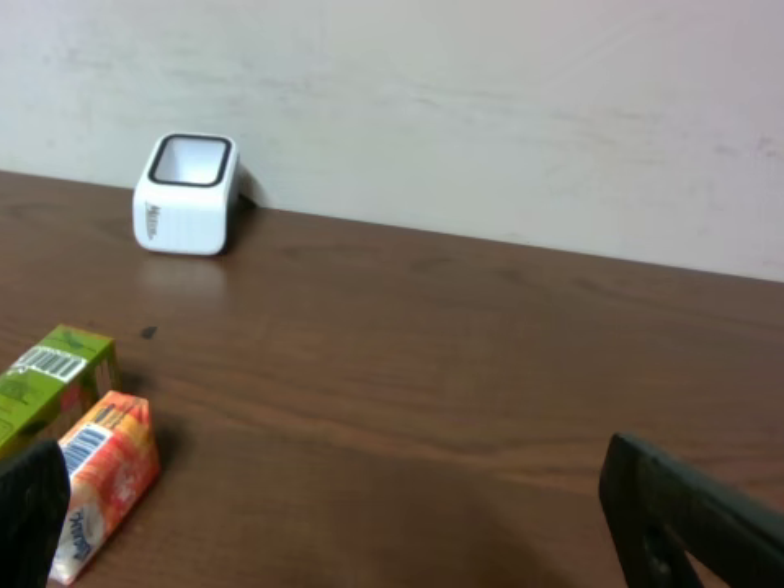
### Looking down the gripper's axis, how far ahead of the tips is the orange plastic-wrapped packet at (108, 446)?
5 in

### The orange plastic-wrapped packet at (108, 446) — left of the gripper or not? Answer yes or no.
yes

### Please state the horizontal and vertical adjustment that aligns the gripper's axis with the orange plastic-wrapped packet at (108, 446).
left by 4 in and down by 4 in

